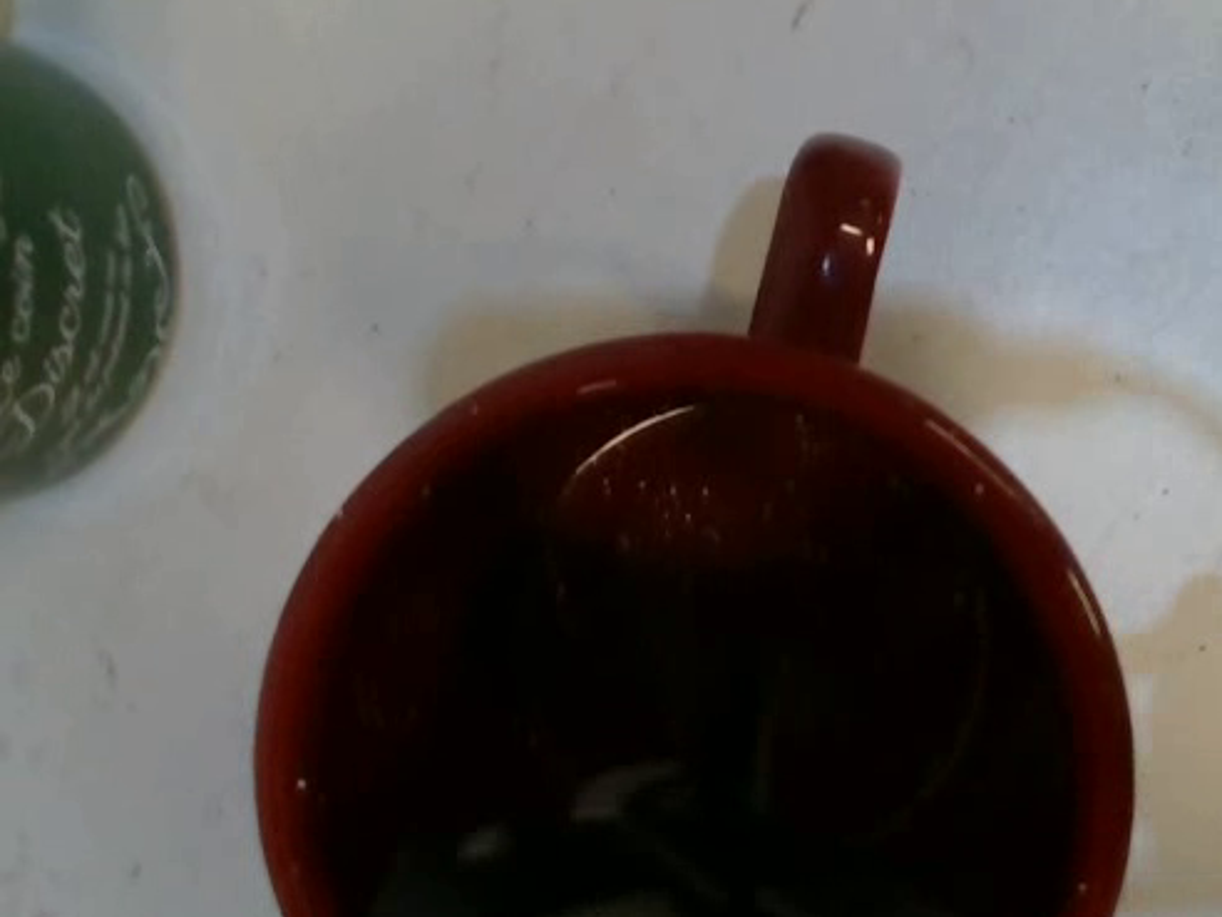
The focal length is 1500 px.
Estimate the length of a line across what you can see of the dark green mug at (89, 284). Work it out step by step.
Real size: about 5.9 cm
Edges: (89, 90), (89, 463)
Size in pixels = 463 - 90 = 373 px
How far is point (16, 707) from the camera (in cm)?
25.6
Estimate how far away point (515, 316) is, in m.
0.250
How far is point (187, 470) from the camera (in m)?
0.253
